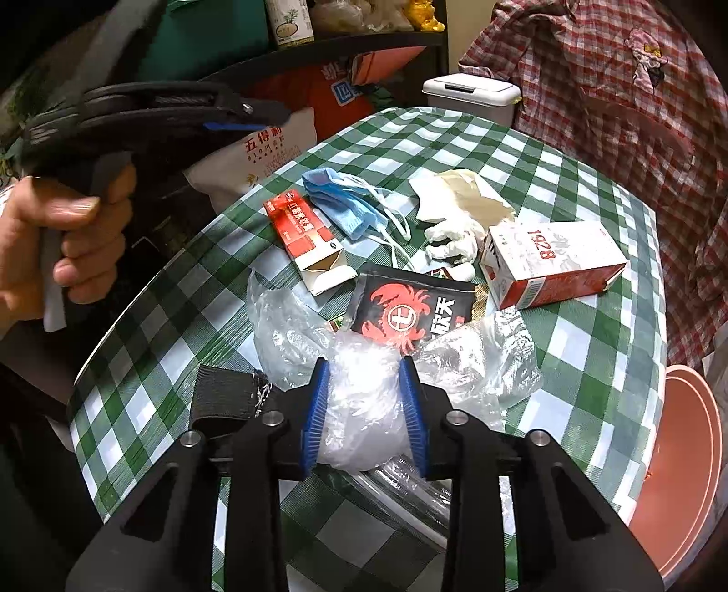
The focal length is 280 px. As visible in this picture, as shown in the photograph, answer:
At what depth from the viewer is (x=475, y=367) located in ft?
0.424

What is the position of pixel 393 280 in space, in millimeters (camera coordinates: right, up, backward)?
(20, 12, -184)

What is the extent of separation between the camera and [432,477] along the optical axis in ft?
0.205

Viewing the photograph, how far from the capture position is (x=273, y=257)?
23.0 centimetres

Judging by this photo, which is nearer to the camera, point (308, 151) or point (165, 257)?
point (308, 151)

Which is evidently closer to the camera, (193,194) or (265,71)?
(265,71)

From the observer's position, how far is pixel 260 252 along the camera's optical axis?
0.236 meters

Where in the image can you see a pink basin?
(682, 454)

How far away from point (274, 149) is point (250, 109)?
31.6cm

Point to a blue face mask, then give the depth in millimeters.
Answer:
(341,199), 227 millimeters

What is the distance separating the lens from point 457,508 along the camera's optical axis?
45 mm

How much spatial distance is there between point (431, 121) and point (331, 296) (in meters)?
0.354

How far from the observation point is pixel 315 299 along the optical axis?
0.199 meters

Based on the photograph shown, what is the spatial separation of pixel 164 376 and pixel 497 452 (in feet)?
0.735

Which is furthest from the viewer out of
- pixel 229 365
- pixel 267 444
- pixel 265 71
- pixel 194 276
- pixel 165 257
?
pixel 165 257

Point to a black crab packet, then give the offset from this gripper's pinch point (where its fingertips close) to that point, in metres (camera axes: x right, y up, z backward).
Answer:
[410, 308], offset (0.028, 0.030, -0.043)

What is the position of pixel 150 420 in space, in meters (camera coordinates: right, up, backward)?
(-0.163, -0.093, -0.152)

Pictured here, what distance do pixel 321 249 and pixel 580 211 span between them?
0.279 meters

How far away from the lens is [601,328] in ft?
0.507

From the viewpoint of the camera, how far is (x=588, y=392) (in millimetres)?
132
